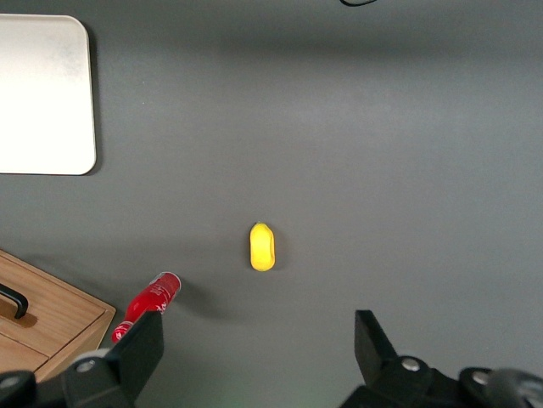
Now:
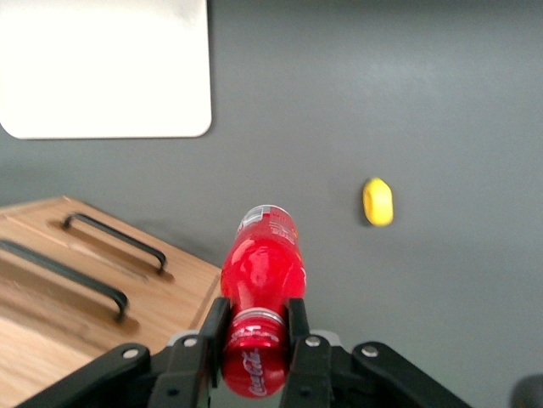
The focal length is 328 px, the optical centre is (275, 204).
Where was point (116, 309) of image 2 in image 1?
out of view
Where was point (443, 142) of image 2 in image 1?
[332, 188]
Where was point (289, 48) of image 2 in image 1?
[174, 90]
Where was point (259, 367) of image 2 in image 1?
out of view
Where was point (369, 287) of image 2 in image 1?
[261, 330]
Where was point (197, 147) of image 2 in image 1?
[85, 185]
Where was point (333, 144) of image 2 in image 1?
[219, 186]
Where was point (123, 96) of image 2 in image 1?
[10, 133]
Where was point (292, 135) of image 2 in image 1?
[178, 176]
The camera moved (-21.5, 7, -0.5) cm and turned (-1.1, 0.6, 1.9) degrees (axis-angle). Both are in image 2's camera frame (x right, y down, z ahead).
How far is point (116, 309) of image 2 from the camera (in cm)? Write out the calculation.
In image 1: out of view, so can't triangulate
Estimated depth ≈ 37.9 cm
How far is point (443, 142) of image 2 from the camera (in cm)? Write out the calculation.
In image 1: (332, 188)
Lens distortion: small
With the camera's turn undone = (332, 188) rotated by (1.1, -0.6, -1.9) degrees = (328, 180)
Parallax in x = 328 − 443 = -115 px
Pixels from centre = 328 − 275 = 53 px
Depth = (focal length × move right − pixels from centre × move ahead) / parallax = (328 × (-21.5) − 53 × (-0.5)) / (-115) = (-7052 − (-26.5)) / (-115) = -7025.5 / (-115) = 61.1 cm
